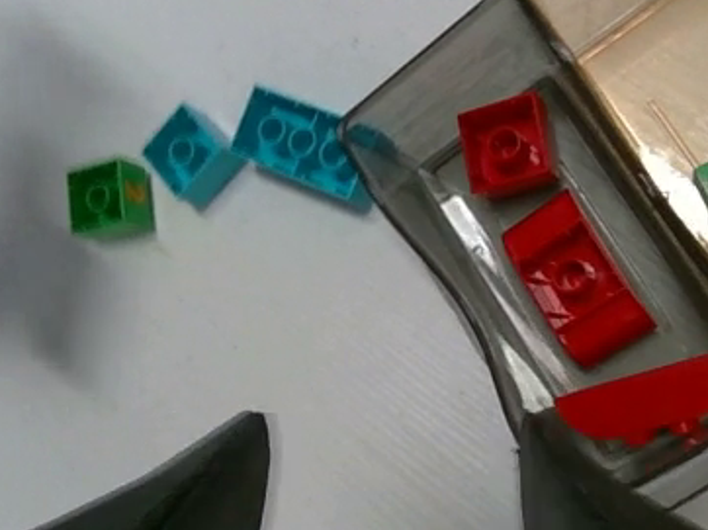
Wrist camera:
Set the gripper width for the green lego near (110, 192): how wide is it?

3.9cm

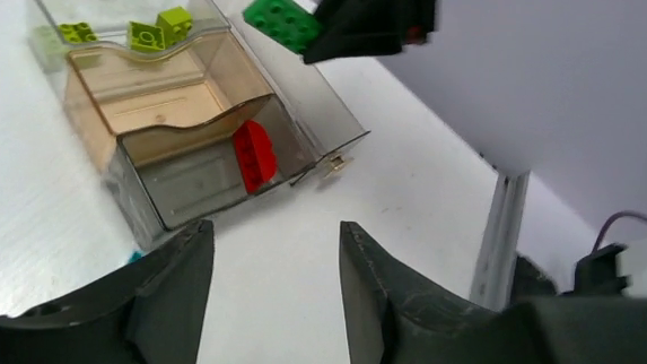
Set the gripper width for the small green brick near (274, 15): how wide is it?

3.0cm

